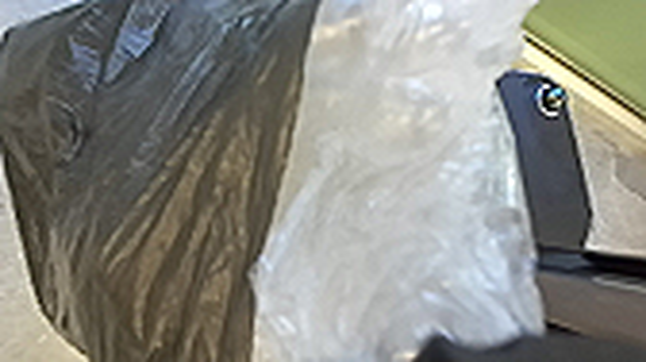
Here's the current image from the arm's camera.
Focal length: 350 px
the surface at (521, 152) observed depth ... 54.7cm
the surface at (555, 206) camera distance ... 53.3cm
farther one between the surface at (559, 171) and the surface at (636, 340) ... the surface at (559, 171)
the surface at (547, 132) to the surface at (521, 152) dist ... 6.9cm
the surface at (555, 209) depth (from camera) ... 53.1cm
